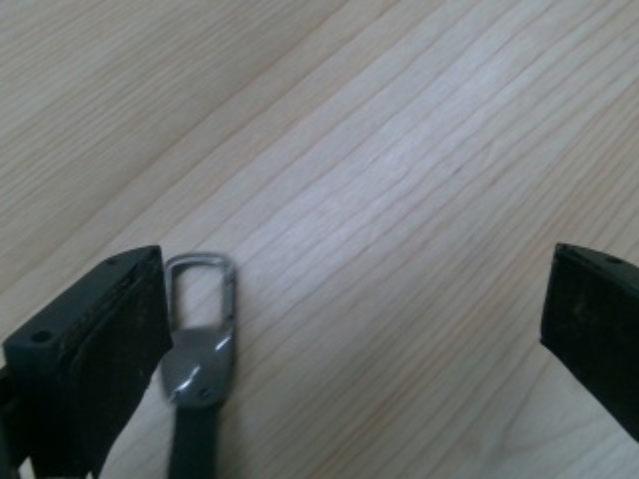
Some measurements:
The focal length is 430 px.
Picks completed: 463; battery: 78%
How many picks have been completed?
463 picks have been completed.
From this vantage point, how far off is point column 402, row 280? Report lengths in centimeters.
Roughly 12.7 cm.
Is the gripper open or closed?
It is open.
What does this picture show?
A metal clip with a dark strap lies on a light wood-grain surface between two black gripper fingers.
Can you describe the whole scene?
The view looks down on a pale surface with wood grain running diagonally across it. A black gripper finger comes in from each side, and a metal clip attached to a dark strap lies beside the left one. The rest of the surface is bare, with a soft patch of reflected light near the top.
How much farther from the viewer is the unmarked keychain clip seen at column 196, row 332 than point column 78, row 402? Report lengths in centimeters.
6.0 cm more distance.
Compute the norm of the vector from the key fob seen at column 196, row 372 to point column 330, row 394. Report lengths in centimeters.
Roughly 3.8 cm in a straight line.
